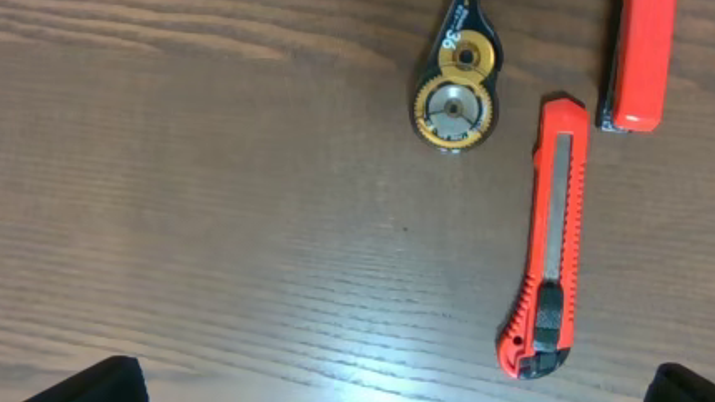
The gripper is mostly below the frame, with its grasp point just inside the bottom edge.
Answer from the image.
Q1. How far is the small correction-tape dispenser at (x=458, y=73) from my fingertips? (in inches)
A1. 8.4 in.

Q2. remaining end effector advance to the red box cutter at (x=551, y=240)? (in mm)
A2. 174 mm.

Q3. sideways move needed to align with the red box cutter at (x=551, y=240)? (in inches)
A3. Right: 3.3 in.

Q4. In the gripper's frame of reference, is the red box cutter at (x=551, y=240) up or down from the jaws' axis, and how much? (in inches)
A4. Down: 2.8 in.

